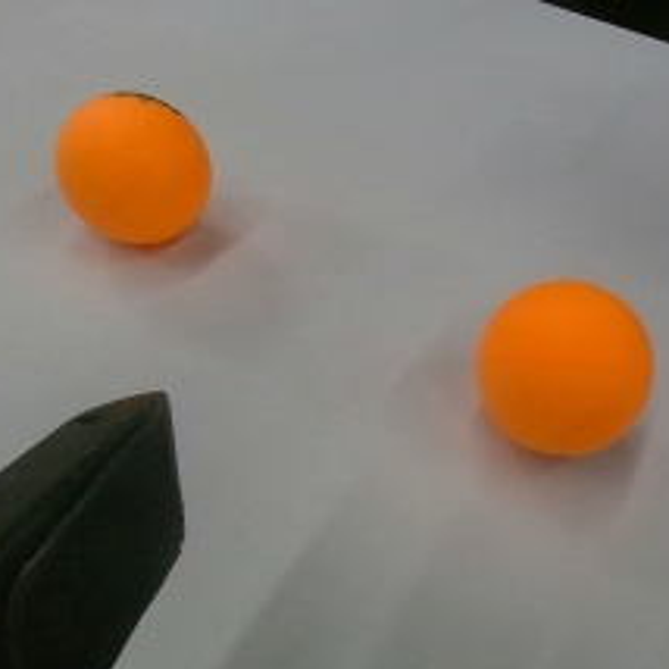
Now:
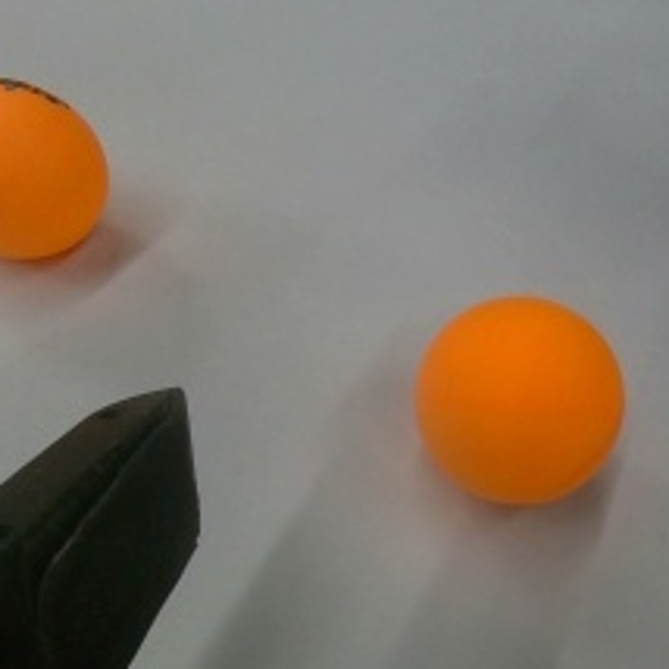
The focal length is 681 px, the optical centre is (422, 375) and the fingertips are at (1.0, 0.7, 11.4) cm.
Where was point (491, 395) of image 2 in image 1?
[544, 354]
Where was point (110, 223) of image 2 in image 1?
[209, 219]
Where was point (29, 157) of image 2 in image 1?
[150, 159]
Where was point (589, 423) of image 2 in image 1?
[625, 384]
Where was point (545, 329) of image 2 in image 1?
[590, 306]
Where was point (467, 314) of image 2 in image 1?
[524, 293]
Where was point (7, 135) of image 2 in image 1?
[136, 140]
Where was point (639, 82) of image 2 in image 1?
[663, 125]
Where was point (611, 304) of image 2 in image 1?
[640, 308]
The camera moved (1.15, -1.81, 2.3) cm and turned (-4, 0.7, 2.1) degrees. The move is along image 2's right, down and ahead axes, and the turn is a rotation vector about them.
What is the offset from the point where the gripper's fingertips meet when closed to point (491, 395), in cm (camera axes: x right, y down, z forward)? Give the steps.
Same point in image 1: (544, 354)
Lens distortion: small
Without the rotation = (544, 354) rotated by (4, -0.7, -2.1) degrees = (534, 302)
Disparity in y = 302 - 395 = -93 px
Pixels from centre = 302 - 375 = -73 px
Depth = (focal length * move down - pixels from centre * move ahead) / disparity = (681 * (-1.81) - (-73) * 2.3) / (-93) = (-1232.61 - (-167.9)) / (-93) = -1064.71 / (-93) = 11.4 cm
Right of the camera = (x - centre x) * depth / focal length = (491 - 422) * 11.4 / 681 = 1.2 cm
Down from the camera = (y - centre y) * depth / focal length = (395 - 375) * 11.4 / 681 = 0.3 cm
From the fingertips = (right, down, depth) - fingertips = (1.2, 0.3, 11.4) - (1.0, 0.7, 11.4) = (0.2, -0.4, 0.0) cm
Would closing now pinch that exact spot? yes
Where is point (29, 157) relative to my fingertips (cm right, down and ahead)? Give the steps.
Same point in image 1: (150, 159)
Lens distortion: small
Without the rotation = (150, 159) rotated by (4, -0.7, -2.1) degrees = (125, 115)
Disparity in x = 125 - 29 = 96 px
Pixels from centre = 125 - 422 = -297 px
Depth = (focal length * move right - pixels from centre * move ahead) / disparity = (681 * 1.15 - (-297) * 2.3) / 96 = (783.15 - (-683.1)) / 96 = 1466.25 / 96 = 15.3 cm
Right of the camera = (x - centre x) * depth / focal length = (29 - 422) * 15.3 / 681 = -8.8 cm
Down from the camera = (y - centre y) * depth / focal length = (157 - 375) * 15.3 / 681 = -4.9 cm
From the fingertips = (right, down, depth) - fingertips = (-8.8, -4.9, 15.3) - (1.0, 0.7, 11.4) = (-9.8, -5.6, 3.9) cm
Would closing now pinch that exact spot? no
